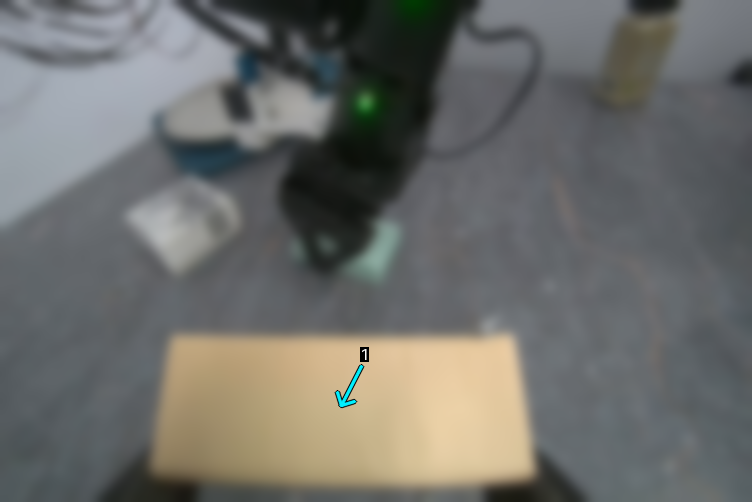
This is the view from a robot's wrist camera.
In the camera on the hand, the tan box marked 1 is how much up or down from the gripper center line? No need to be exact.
2 centimeters up
